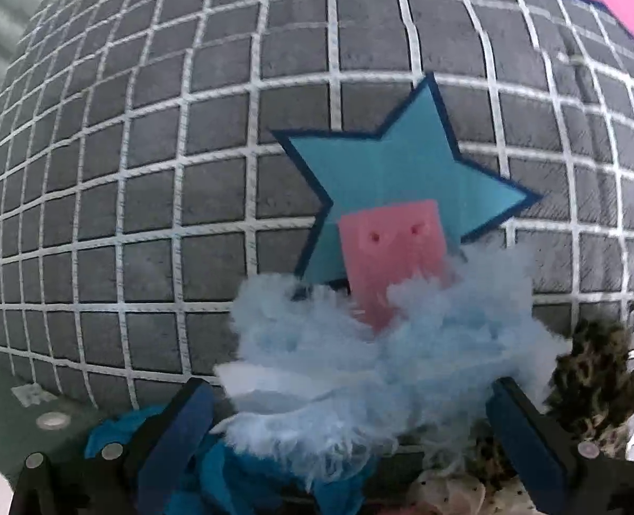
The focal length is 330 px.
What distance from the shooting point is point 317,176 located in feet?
0.463

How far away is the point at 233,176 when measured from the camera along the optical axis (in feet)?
0.477

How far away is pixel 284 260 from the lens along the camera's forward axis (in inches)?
5.58

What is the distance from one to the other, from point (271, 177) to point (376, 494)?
16.7 centimetres

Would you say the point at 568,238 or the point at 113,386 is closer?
the point at 568,238

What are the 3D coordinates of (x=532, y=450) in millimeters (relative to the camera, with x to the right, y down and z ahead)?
(57, 51, 62)

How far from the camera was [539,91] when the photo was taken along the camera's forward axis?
0.415 ft

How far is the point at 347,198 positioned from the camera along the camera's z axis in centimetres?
13.9

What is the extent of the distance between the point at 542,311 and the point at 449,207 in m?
0.069

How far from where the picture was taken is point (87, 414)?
15.3 cm

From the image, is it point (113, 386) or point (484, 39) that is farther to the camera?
point (113, 386)

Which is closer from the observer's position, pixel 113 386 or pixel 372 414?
pixel 372 414

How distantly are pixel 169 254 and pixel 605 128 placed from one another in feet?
0.812

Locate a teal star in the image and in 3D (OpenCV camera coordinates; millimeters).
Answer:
(405, 181), at (38, -34, 136)

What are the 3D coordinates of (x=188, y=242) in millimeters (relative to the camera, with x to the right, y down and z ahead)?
(-62, -8, 147)

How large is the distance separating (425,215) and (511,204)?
0.046 meters

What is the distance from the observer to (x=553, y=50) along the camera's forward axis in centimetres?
12.5

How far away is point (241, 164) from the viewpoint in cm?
14.5
